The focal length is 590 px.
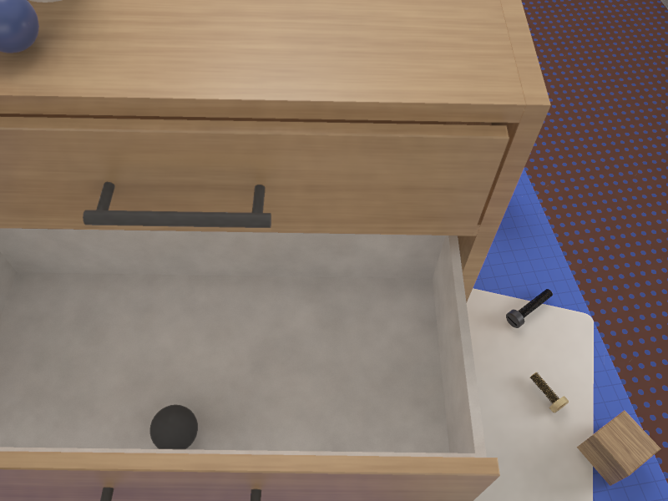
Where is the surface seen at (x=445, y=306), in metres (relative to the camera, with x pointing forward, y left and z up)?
(0.542, -0.103, -0.051)

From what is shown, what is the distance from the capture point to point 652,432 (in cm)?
161.8

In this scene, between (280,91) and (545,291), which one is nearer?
(280,91)

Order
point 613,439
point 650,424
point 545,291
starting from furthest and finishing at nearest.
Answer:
point 650,424, point 545,291, point 613,439

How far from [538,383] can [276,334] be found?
0.33 metres

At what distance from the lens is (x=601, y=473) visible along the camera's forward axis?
64.6 centimetres

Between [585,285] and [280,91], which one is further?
[585,285]

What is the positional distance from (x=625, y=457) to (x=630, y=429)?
1.24 inches

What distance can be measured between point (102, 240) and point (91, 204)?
114 mm

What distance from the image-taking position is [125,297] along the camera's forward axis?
1.948 feet

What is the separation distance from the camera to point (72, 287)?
0.60m

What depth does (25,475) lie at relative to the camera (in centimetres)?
40.8

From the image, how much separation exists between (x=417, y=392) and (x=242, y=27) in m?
0.35

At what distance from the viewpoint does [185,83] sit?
386 mm

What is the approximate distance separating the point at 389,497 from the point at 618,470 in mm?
302

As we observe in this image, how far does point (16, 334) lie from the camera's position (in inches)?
22.41

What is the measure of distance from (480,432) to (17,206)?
1.289 feet

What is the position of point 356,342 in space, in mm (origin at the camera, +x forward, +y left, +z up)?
(570, -22, -90)

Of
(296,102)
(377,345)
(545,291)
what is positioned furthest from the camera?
(545,291)

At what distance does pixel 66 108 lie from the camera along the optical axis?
38.6cm

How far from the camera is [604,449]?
62.0cm

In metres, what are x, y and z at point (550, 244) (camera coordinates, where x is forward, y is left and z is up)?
(0.824, -0.305, 0.009)

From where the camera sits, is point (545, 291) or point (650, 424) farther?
point (650, 424)
